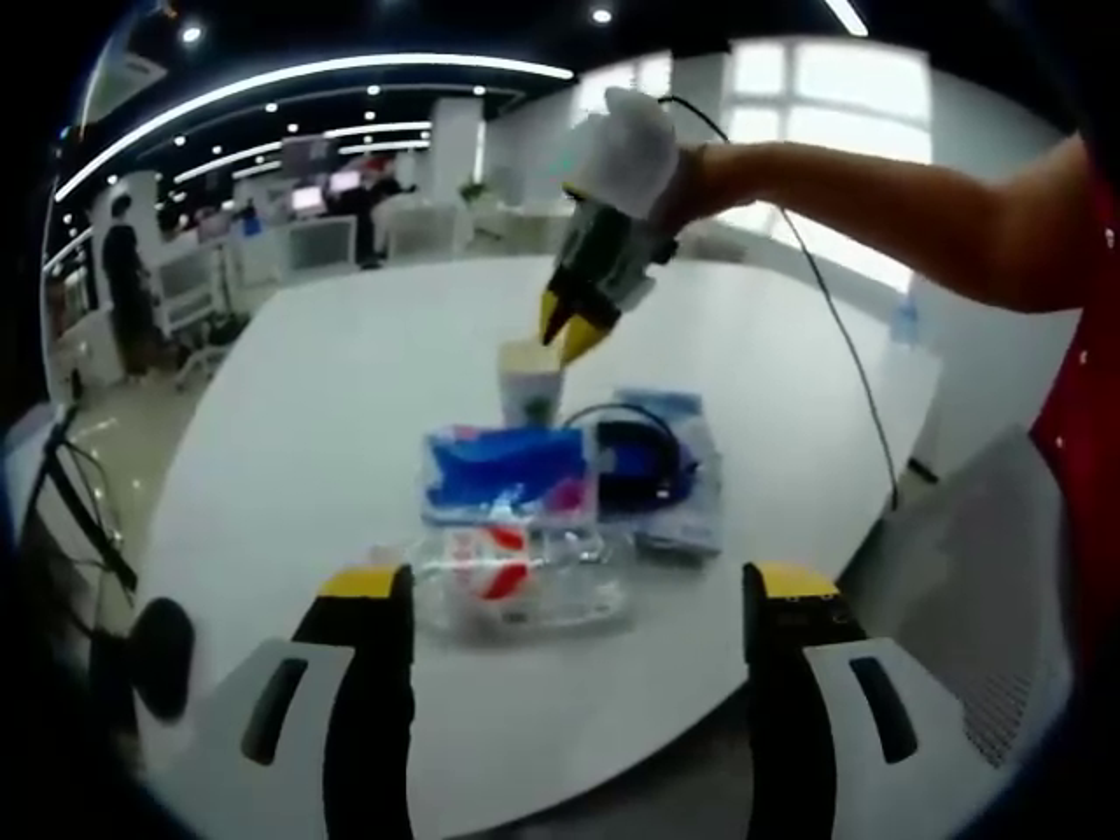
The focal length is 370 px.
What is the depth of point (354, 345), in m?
0.502
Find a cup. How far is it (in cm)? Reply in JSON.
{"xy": [531, 375], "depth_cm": 31.2}
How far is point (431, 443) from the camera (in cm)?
28.6
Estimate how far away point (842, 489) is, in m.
0.331
